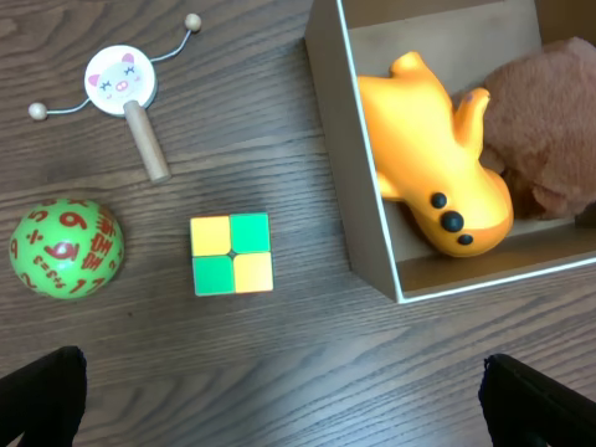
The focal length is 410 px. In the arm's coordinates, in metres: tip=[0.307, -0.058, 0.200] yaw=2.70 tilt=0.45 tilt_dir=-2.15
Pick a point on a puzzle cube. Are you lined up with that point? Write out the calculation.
Puzzle cube: pixel (231, 253)
Spot straight below the gripper: (268, 274)
Offset right in the picture ≈ -0.023 m
Offset up in the picture ≈ 0.013 m
Picture right, in the arm's axes = (cos(yaw), sin(yaw)) = (cos(2.70), sin(2.70)) = (-0.904, 0.427)
Picture up, in the arm's axes = (-sin(yaw), cos(yaw)) = (-0.427, -0.904)
Move = offset right × picture right + offset up × picture up = -0.023 × (-0.904, 0.427) + 0.013 × (-0.427, -0.904) = (0.015, -0.022) m
Goal = tip + move = (0.307, -0.058) + (0.015, -0.022) = (0.322, -0.080) m
Distance to move = √(0.015² + (-0.022)²) = 0.027 m
Lined up (within 0.02 m)? 0.027 ≥ 0.02, so no
